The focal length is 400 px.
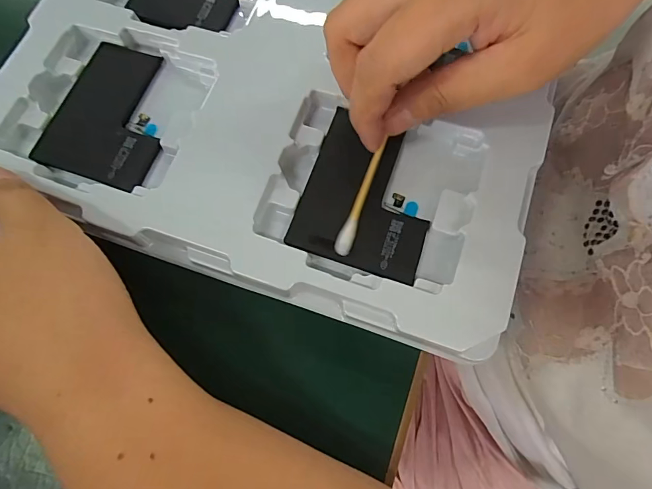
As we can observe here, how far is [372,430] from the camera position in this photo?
0.583 ft

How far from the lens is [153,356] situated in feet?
0.465

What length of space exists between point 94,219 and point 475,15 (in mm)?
176

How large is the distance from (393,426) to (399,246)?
0.079 metres

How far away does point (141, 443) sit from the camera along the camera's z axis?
0.121 meters

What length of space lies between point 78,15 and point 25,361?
19.3 cm

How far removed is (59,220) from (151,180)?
51mm

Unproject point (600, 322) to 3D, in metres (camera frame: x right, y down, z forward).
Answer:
(0.129, 0.037, 0.190)

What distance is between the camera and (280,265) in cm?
17.5

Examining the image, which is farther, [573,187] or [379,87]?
[573,187]

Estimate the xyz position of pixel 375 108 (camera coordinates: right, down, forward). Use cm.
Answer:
(2.0, -5.6, 16.6)

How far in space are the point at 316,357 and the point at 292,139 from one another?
0.339 ft

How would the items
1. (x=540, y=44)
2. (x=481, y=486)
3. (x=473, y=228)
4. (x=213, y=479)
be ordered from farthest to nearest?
(x=481, y=486) > (x=473, y=228) > (x=540, y=44) > (x=213, y=479)

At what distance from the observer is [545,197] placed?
24.0 centimetres

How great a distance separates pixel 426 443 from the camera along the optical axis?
327 mm

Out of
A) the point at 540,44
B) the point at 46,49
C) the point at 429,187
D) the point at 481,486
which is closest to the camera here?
the point at 540,44

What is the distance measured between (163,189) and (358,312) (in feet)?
0.351

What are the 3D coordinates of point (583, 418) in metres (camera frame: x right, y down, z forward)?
(0.110, 0.074, 0.172)

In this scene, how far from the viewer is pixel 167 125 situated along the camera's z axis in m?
0.209

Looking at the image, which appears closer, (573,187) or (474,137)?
(474,137)

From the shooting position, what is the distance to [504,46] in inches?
5.91

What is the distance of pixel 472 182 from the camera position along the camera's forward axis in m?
0.197
